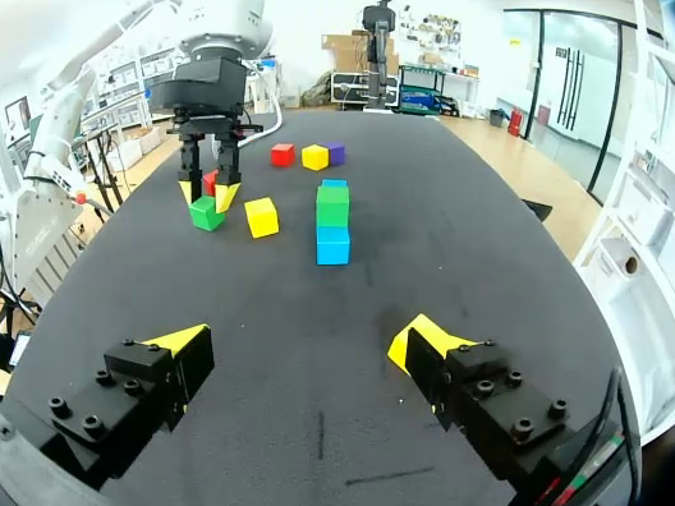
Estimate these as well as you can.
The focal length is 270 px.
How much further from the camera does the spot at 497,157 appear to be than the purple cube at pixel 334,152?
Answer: 221 centimeters.
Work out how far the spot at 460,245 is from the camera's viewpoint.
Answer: 29 centimeters.
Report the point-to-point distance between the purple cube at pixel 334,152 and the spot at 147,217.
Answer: 31 centimeters.
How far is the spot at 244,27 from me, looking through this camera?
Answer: 20 centimeters.
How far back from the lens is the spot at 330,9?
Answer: 277 centimeters.
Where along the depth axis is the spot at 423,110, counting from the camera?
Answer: 378 centimeters.
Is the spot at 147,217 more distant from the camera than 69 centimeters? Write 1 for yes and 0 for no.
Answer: 0
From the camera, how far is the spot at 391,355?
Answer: 19 centimeters.
